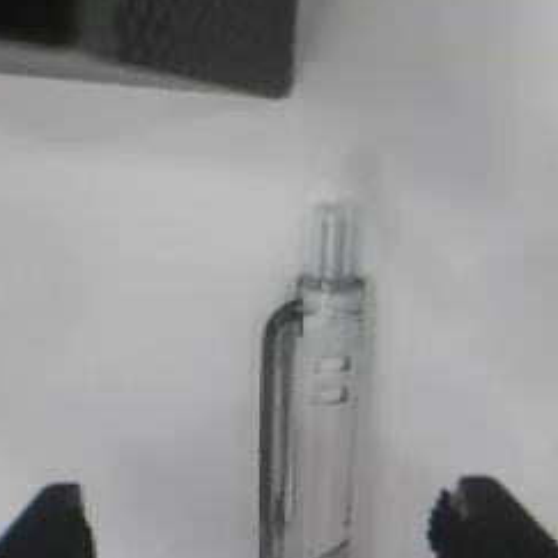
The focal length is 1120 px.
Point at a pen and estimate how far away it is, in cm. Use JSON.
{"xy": [315, 354], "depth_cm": 17.6}
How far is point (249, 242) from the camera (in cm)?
17.8
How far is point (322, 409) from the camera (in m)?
0.18
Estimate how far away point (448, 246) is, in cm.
17.4
